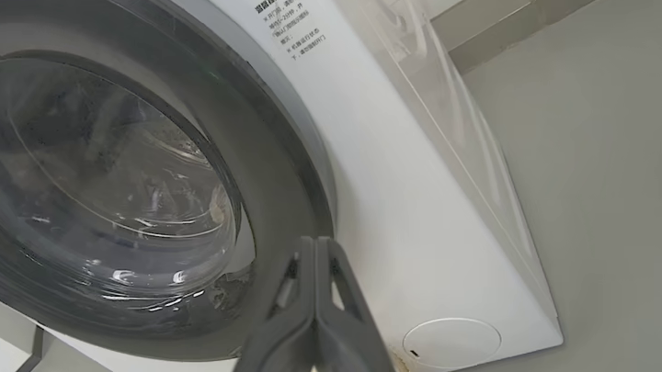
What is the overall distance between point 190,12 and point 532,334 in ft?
1.472

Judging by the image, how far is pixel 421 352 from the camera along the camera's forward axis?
0.516m

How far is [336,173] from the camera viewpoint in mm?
377

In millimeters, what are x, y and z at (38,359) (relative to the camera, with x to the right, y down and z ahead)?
(-1017, 609, 1493)

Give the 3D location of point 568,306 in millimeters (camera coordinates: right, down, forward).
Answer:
(280, 142, 543)

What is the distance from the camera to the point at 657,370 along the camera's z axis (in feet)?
1.463

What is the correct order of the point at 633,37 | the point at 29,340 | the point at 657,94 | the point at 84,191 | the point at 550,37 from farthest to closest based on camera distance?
the point at 29,340 > the point at 550,37 > the point at 633,37 > the point at 657,94 > the point at 84,191

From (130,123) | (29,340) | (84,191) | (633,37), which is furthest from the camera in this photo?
(29,340)

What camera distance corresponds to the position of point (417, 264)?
0.434m

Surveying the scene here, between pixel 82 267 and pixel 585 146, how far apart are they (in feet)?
2.379

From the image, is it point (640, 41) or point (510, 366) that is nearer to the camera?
point (510, 366)

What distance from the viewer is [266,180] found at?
33.9 centimetres

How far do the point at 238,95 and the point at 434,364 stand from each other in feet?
1.304

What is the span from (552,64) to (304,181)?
76.2cm

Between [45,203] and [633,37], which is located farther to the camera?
[633,37]

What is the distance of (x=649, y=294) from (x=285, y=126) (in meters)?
0.449

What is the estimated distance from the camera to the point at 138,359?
0.621m

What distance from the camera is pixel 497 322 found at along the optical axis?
0.473m

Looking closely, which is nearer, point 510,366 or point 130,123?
point 130,123

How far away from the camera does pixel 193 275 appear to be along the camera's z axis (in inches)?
18.80

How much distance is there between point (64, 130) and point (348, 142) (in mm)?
293

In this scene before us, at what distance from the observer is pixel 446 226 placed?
15.79 inches

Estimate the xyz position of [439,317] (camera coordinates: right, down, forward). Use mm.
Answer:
(113, 137, 477)
